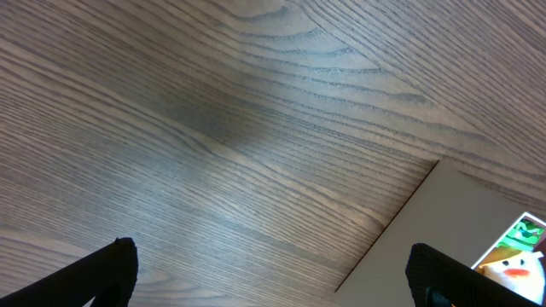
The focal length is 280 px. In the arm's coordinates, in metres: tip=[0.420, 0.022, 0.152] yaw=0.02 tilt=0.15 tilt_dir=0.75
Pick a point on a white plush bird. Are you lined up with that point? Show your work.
White plush bird: pixel (516, 272)
Where the gripper would land: (252, 130)
Gap right in the image: about 0.260 m
Gap up in the image: about -0.141 m
Image right, in the arm's axes = (cos(yaw), sin(yaw)) = (cos(0.02), sin(0.02)) = (1.000, 0.020)
Image up, in the arm's axes = (-sin(yaw), cos(yaw)) = (-0.020, 1.000)
Move = gap right * image right + gap up * image up = 0.260 * (1.000, 0.020) + (-0.141) * (-0.020, 1.000) = (0.263, -0.136) m
Goal = tip + move = (0.420, 0.022) + (0.263, -0.136) = (0.683, -0.114) m
Length of the move = sqrt(0.263^2 + (-0.136)^2) = 0.296 m
Lined up (within 0.02 m)? 0.296 >= 0.02, so no
